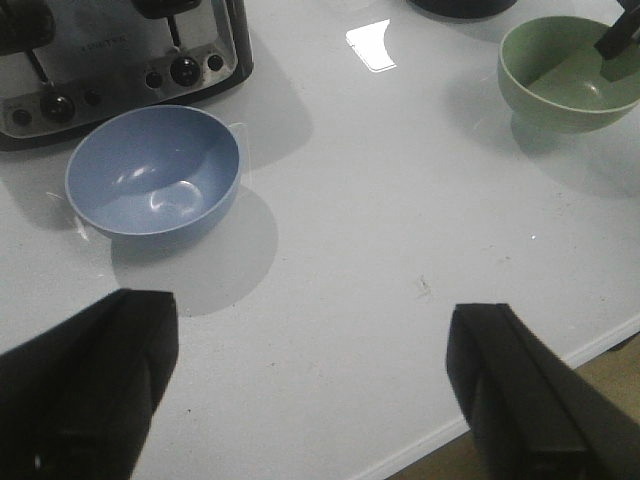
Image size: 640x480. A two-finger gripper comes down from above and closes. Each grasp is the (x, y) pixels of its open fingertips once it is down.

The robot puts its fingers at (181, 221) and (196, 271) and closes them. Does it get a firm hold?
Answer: Yes

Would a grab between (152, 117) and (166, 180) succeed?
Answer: Yes

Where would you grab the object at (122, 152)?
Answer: [[191, 180], [253, 159]]

